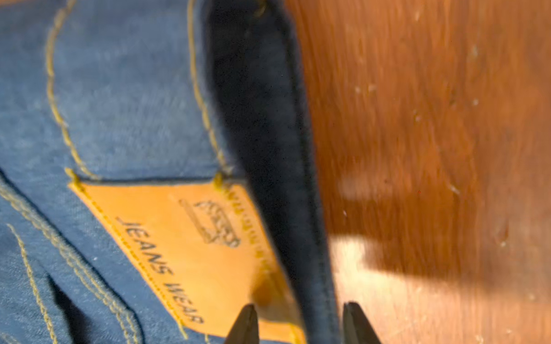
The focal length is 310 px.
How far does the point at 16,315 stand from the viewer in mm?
205

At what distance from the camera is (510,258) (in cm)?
8.7

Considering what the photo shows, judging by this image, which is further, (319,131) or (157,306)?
(157,306)

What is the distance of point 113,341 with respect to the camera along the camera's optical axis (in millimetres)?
171

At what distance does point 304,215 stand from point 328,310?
0.04m

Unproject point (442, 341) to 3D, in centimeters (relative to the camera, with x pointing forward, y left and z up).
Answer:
(10.6, -5.7, -5.4)

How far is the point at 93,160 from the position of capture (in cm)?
8.6

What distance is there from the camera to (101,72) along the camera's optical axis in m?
0.07

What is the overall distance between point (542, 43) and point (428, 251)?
6.2 centimetres

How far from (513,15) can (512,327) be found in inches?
3.38

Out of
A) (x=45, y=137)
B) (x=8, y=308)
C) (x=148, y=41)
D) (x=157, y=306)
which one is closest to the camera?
(x=148, y=41)

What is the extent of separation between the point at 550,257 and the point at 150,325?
155mm

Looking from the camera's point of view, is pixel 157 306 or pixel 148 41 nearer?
pixel 148 41

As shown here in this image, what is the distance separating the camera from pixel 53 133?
0.281ft

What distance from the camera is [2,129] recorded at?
0.09 m

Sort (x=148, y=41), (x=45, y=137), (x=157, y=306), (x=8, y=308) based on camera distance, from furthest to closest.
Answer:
(x=8, y=308) > (x=157, y=306) > (x=45, y=137) > (x=148, y=41)

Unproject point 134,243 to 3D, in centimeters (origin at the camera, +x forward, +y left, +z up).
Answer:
(10.8, 4.6, -2.2)

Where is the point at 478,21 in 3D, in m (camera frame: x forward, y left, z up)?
(0.070, -0.051, 0.035)

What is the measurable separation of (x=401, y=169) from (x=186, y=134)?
0.203 feet

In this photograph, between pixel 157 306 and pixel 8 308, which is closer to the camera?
pixel 157 306

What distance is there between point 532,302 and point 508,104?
57 millimetres

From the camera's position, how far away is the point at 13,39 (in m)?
0.09

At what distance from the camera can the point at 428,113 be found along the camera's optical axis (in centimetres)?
8.3
